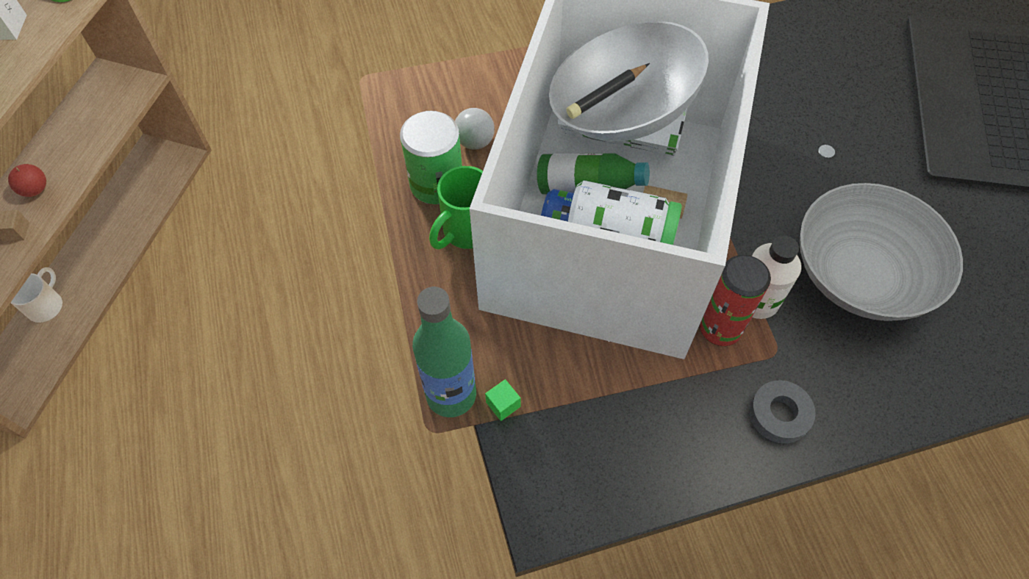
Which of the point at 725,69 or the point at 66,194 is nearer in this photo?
the point at 725,69

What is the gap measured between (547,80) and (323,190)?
3.897 feet

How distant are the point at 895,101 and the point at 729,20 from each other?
0.355 metres

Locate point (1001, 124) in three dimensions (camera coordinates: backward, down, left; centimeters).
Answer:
(-114.0, -23.4, -68.9)

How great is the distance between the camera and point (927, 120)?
114.6 cm

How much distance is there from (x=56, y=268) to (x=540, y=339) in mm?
1529

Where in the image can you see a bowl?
[880, 252]

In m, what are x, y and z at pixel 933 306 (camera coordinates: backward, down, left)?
(-0.950, 0.020, -0.494)

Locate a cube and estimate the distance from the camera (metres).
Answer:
(503, 400), 0.921 metres

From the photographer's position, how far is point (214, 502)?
1.712m

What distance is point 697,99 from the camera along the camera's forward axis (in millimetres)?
1114

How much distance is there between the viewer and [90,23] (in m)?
1.834

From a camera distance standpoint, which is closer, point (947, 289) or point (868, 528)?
point (947, 289)

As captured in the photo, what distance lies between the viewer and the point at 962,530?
167.7 centimetres

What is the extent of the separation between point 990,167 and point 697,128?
398 millimetres

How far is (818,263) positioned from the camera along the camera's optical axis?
103.2 cm

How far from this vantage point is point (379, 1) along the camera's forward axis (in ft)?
8.072

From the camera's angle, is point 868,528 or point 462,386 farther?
point 868,528

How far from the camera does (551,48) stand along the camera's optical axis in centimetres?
103.1
